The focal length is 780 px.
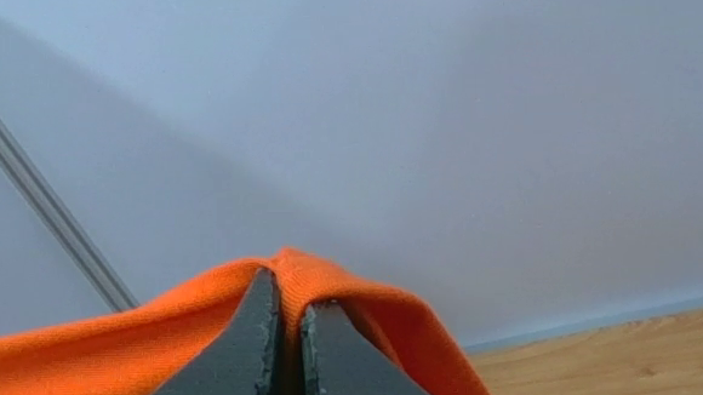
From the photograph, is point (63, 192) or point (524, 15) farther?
point (63, 192)

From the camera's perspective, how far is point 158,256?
3.833 ft

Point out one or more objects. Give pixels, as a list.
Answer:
- fabric (83, 372)

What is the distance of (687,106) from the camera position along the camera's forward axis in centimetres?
83.3

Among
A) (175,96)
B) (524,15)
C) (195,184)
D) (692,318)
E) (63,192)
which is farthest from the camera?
(63,192)

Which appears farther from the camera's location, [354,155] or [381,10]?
[354,155]

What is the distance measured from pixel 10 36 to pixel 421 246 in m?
0.61

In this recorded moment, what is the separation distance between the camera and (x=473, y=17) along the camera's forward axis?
0.84 meters

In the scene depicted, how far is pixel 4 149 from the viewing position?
1115 mm

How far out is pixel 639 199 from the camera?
2.970 feet

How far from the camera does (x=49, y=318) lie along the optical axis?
1.13 metres

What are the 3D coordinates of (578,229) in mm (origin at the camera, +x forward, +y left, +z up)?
(949, -269, -37)

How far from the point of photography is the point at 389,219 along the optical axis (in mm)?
1014

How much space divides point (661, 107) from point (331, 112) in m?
0.37

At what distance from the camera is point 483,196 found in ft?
3.14

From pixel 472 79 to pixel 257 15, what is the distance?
10.17 inches

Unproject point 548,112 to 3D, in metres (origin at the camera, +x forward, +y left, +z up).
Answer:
(0.877, -0.216, 0.095)

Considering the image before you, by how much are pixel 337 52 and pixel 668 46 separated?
351mm
